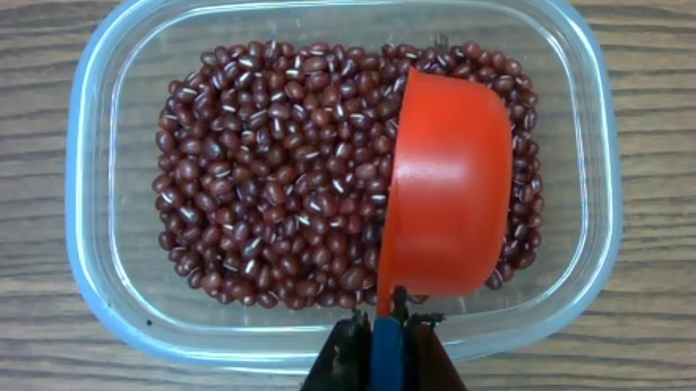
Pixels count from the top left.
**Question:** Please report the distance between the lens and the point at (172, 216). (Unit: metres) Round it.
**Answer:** The depth is 0.18 m.

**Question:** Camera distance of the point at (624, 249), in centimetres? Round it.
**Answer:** The depth is 21 cm.

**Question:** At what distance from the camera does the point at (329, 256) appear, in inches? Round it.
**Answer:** 7 in or so.

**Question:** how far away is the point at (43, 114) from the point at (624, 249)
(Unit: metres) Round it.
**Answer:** My estimate is 0.26 m.

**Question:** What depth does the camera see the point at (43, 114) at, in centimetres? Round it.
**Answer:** Somewhere near 23 cm.

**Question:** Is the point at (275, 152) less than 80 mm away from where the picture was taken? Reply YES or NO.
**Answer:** NO.

